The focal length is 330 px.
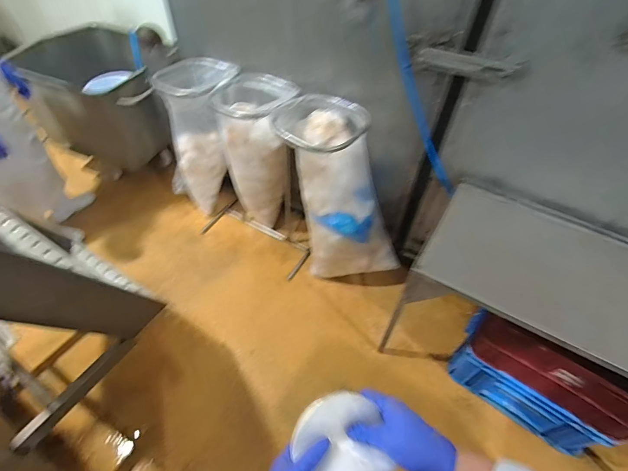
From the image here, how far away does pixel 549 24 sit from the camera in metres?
1.132

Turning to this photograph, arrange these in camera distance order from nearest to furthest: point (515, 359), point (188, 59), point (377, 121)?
1. point (515, 359)
2. point (377, 121)
3. point (188, 59)

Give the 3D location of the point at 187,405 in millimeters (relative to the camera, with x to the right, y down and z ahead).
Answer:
(-490, 658, 1288)

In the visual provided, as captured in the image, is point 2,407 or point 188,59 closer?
point 2,407

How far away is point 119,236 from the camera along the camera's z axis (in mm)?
1890

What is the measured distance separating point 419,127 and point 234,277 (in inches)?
45.01

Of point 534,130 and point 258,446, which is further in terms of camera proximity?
point 534,130

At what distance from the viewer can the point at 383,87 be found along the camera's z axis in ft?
4.091

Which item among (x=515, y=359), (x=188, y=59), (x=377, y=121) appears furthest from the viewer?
(x=188, y=59)

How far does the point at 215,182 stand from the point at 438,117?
1.176 meters

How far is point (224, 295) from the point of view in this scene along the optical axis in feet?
5.513

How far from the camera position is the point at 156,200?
2070 millimetres

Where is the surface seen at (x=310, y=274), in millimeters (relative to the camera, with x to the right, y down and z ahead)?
(-19, 196, 1684)

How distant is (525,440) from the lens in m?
1.265

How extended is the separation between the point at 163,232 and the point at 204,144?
625 millimetres

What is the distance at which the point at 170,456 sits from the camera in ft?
3.885

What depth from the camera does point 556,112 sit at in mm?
1228

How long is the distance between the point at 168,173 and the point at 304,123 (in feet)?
4.083

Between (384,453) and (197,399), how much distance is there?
44.17 inches

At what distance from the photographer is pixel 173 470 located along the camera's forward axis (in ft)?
3.800

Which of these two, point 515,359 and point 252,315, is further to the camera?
point 252,315

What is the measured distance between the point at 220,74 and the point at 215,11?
0.248 m

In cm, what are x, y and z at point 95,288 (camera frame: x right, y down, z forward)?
(-63.2, 15.3, 96.4)
